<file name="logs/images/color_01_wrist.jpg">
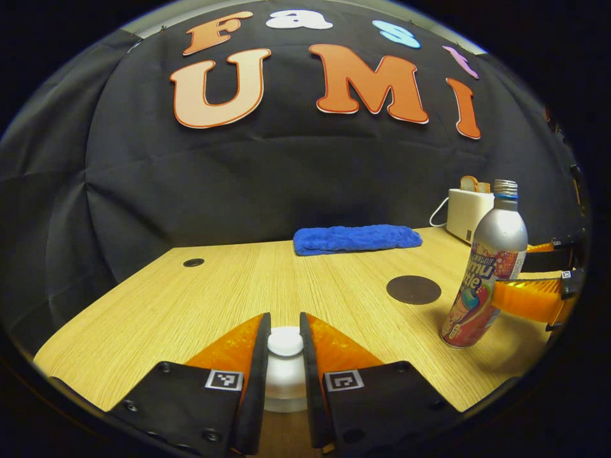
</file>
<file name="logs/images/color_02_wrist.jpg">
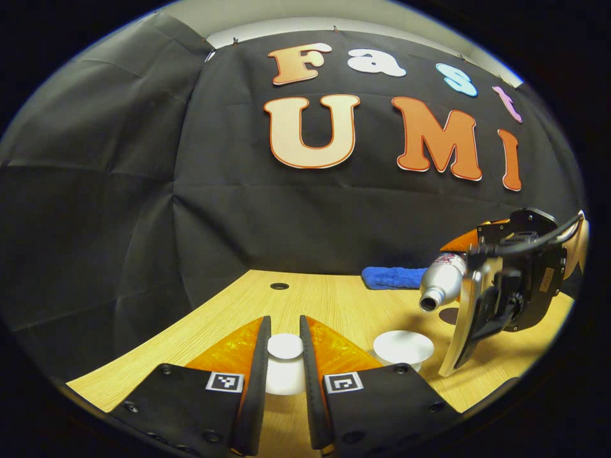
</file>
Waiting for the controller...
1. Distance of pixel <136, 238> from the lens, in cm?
42.1cm.
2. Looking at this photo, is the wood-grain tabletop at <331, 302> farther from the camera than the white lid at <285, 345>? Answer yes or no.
Yes.
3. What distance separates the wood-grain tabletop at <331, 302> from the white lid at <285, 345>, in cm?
Best guess: 42.0cm.
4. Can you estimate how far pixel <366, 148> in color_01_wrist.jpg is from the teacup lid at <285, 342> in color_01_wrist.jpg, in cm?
They're about 56.9cm apart.
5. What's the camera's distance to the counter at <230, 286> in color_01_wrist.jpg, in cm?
Somewhere near 35.2cm.
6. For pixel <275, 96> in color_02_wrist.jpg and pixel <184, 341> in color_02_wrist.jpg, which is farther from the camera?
Pixel <275, 96> in color_02_wrist.jpg, I'd say.
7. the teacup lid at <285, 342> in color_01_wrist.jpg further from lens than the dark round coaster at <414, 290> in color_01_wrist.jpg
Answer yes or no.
No.
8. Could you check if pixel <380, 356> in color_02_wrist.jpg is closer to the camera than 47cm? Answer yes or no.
Yes.
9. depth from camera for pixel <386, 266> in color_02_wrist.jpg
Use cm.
68.2cm or so.
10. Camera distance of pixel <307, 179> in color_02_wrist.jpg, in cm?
Depth: 65.4cm.
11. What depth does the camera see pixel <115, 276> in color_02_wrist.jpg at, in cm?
Looks like 34.3cm.
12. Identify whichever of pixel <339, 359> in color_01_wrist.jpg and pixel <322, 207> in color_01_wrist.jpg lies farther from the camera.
I'd go with pixel <322, 207> in color_01_wrist.jpg.
